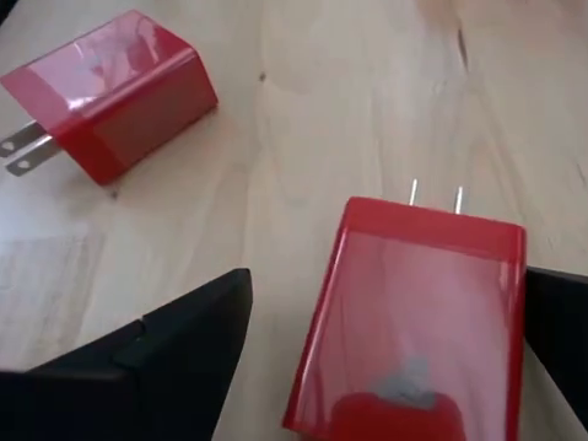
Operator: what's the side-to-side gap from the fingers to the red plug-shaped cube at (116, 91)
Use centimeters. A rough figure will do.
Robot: 9 cm left, roughly.
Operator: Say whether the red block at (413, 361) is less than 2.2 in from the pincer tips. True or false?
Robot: true
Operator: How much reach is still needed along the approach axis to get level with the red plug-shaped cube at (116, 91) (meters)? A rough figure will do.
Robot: That'd be 0.04 m.
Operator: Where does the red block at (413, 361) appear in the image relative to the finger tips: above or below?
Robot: The red block at (413, 361) appears below the finger tips in the image.
